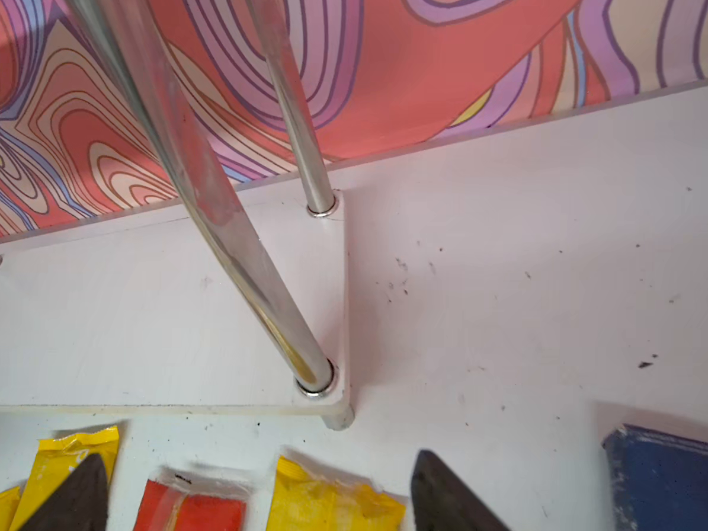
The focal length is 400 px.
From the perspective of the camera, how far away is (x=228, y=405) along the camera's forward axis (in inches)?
10.93

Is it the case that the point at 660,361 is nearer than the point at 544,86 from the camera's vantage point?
Yes

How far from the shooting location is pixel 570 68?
485 mm

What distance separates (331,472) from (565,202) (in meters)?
0.305

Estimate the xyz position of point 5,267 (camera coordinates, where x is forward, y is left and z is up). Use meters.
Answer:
(0.430, 0.456, -0.005)

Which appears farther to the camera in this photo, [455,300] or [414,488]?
[455,300]

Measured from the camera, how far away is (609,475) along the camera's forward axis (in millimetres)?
281

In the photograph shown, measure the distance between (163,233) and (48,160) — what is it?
0.303 metres

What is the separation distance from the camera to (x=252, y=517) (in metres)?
0.296

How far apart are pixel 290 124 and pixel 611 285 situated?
0.273 meters

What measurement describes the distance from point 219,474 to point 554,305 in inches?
11.58

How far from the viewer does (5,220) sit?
0.593 m

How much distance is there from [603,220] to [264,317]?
328mm

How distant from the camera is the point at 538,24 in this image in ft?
1.471

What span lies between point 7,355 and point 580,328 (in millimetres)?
516

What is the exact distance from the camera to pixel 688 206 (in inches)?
15.62

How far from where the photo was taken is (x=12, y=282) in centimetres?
40.8

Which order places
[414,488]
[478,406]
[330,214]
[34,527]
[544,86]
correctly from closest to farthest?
[34,527] < [414,488] < [478,406] < [330,214] < [544,86]

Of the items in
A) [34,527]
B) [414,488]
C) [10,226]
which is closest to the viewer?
[34,527]

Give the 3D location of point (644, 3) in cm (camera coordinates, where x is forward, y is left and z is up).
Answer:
(44.6, -26.0, 23.2)

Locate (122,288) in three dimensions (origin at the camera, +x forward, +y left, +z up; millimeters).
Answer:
(366, 237, -24)

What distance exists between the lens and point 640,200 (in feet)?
1.340

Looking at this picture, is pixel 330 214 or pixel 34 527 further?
pixel 330 214
